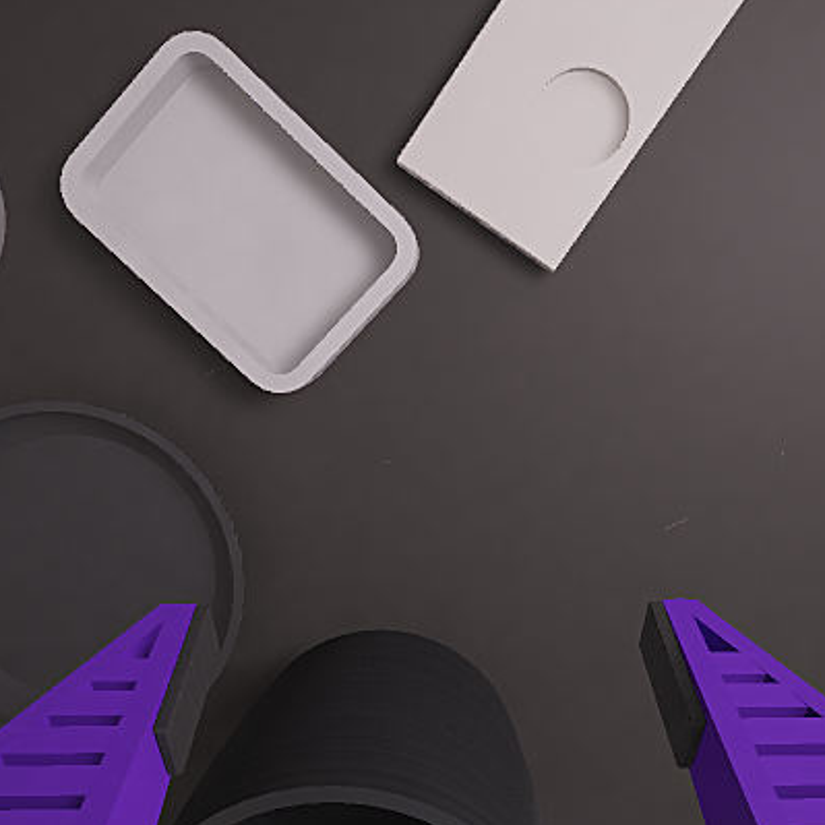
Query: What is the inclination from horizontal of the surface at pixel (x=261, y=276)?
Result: 0 degrees
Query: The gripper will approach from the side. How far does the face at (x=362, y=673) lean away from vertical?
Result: 4 degrees
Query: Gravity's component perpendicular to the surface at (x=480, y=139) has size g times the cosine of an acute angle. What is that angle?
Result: 0 degrees
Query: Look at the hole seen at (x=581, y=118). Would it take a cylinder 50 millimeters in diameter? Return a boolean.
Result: false
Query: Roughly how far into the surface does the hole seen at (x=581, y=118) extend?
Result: 4 millimeters
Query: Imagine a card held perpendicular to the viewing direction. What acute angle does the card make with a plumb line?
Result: 81 degrees
